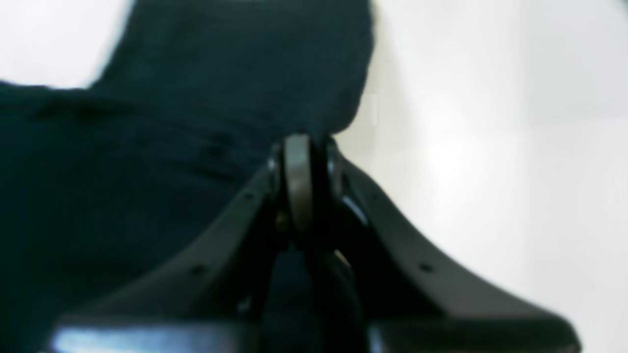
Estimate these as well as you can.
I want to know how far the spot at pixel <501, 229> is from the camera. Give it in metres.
0.146 metres

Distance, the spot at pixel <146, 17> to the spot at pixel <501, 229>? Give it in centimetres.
26.3 centimetres

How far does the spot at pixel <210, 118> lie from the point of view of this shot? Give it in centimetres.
15.6 centimetres

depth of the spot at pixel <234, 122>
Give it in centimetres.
15.5 centimetres

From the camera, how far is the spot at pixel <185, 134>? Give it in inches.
6.0 inches

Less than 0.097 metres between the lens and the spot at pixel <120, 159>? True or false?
false

